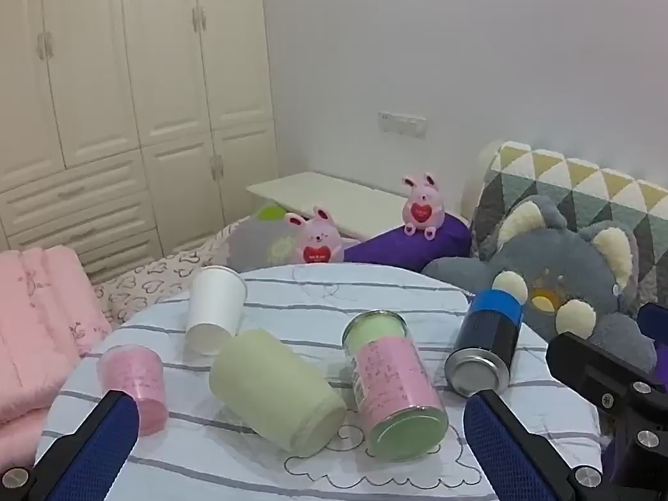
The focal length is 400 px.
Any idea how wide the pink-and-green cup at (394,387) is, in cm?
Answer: It measures about 6.2 cm.
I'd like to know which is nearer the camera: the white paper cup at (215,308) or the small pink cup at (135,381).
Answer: Closer: the small pink cup
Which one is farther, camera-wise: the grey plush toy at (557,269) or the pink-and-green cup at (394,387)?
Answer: The grey plush toy, by depth.
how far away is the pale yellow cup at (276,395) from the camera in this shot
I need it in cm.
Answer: The depth is 29.9 cm.
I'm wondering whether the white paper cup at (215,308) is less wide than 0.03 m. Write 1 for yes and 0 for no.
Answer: 0
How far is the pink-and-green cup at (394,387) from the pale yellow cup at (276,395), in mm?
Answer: About 92 mm, straight-line.
